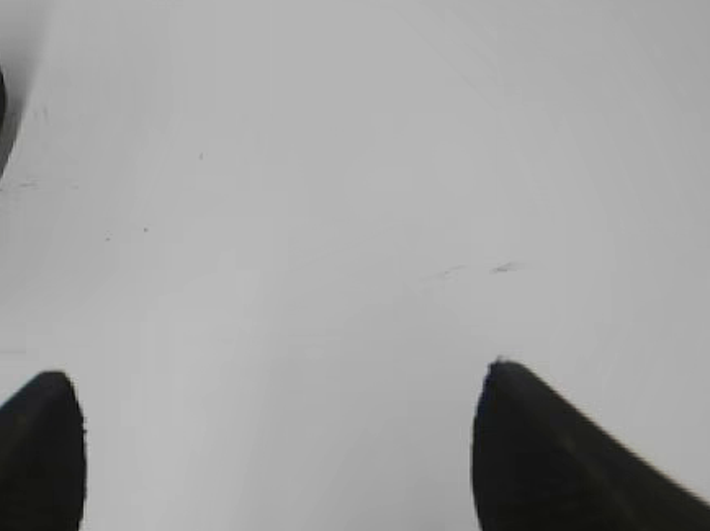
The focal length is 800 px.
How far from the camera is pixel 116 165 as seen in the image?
41.7cm

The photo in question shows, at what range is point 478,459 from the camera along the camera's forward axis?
4.79 inches

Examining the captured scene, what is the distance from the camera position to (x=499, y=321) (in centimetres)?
38.3

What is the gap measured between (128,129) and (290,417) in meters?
0.189

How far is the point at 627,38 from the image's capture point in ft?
1.625

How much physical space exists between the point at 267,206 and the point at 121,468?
150mm

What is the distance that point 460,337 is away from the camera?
377mm

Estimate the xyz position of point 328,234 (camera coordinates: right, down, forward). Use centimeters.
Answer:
(-1.4, -1.6, 40.3)

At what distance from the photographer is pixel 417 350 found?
1.218 ft

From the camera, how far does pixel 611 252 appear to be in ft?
1.343

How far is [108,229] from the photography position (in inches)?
15.56

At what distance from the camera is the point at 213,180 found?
417mm

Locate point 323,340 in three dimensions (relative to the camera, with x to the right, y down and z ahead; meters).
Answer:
(-0.015, 0.035, 0.370)

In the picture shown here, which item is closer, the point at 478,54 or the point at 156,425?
the point at 156,425

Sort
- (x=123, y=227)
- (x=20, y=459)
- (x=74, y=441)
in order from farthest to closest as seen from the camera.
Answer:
(x=123, y=227), (x=74, y=441), (x=20, y=459)

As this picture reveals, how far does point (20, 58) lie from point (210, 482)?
0.280m

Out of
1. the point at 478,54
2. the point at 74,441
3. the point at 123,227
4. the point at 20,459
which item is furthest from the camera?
the point at 478,54

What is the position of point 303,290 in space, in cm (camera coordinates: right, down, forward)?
(-2.5, 1.2, 38.5)

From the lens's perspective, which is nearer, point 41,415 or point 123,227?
point 41,415

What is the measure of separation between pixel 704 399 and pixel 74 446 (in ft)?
1.062

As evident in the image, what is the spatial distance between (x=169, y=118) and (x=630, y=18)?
28.5cm

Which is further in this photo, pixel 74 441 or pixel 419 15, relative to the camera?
pixel 419 15

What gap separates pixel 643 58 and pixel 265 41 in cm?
22.1
